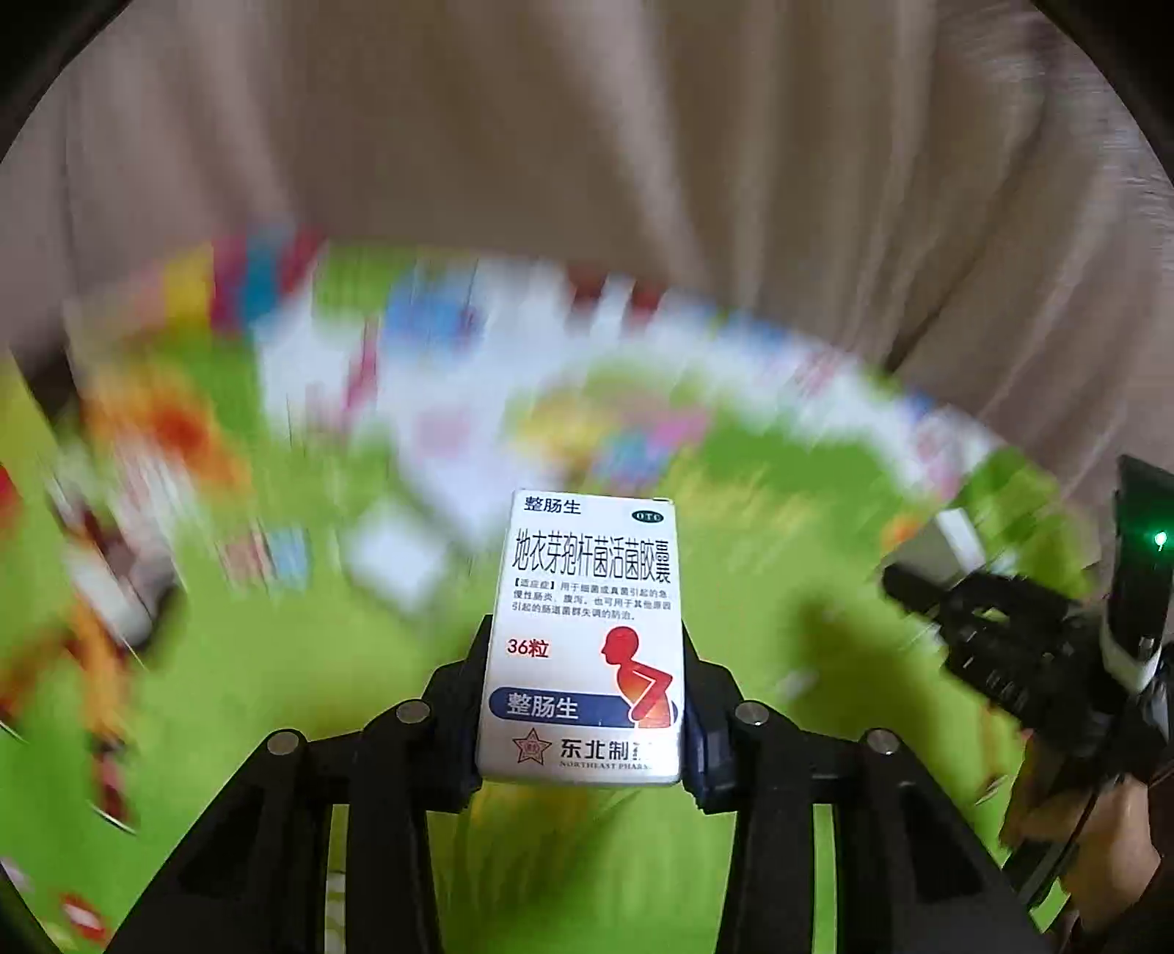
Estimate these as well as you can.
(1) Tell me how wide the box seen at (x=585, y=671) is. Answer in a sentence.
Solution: In reality, the box seen at (x=585, y=671) is 4.0 centimetres wide.
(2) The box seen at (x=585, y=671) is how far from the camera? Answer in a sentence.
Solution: The picture puts the box seen at (x=585, y=671) at a depth of 8.7 centimetres.
